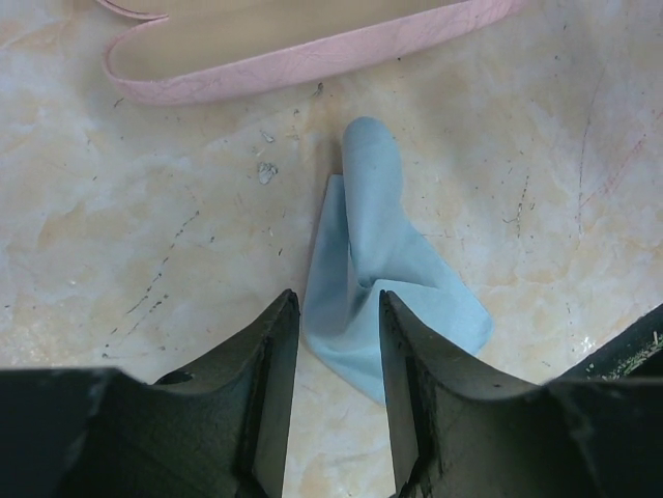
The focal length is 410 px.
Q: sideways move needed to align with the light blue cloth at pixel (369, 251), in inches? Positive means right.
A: 0.5
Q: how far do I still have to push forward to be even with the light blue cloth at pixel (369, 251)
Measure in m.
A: 0.023
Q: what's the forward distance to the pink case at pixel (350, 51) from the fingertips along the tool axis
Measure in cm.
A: 4.8
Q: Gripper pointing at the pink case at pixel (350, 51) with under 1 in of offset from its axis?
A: no
